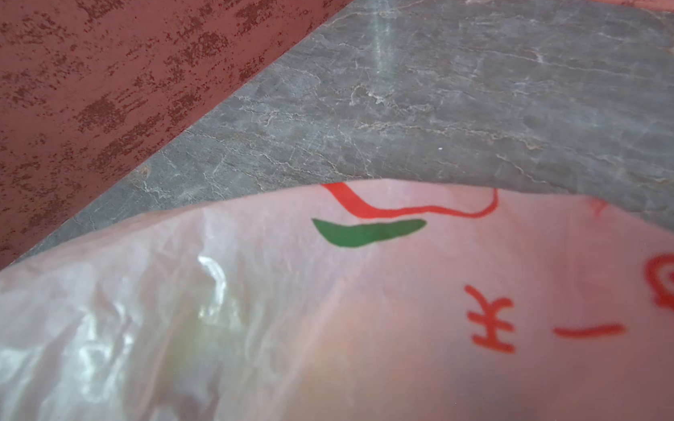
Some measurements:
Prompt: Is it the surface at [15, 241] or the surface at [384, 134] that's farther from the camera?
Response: surface at [15, 241]

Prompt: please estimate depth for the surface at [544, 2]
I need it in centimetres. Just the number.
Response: 26.7

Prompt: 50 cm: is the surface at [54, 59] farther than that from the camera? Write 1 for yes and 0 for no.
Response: 0

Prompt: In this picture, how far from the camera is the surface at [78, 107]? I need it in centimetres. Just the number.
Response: 27.5

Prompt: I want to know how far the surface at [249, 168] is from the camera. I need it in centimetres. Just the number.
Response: 24.8

